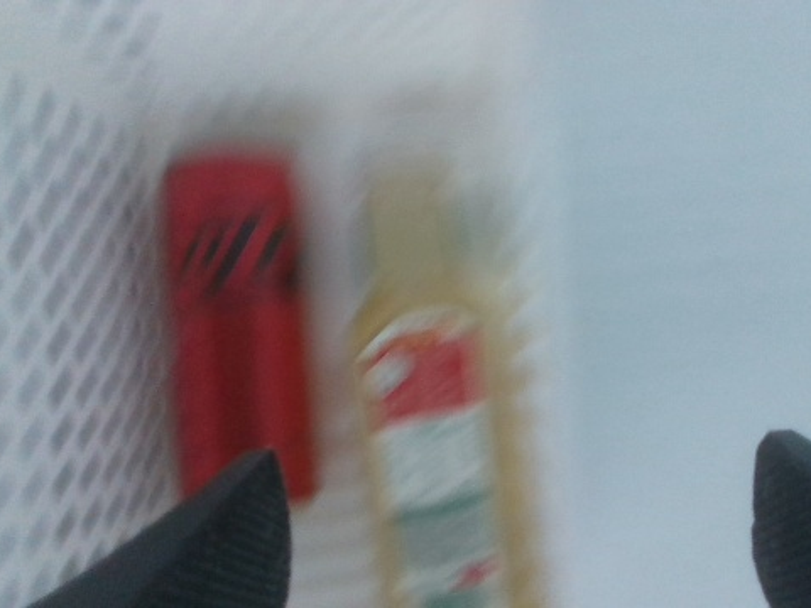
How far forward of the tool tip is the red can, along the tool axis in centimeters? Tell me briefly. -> About 15.5 cm, forward only.
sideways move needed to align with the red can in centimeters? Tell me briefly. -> Roughly 9.9 cm left for the red can.
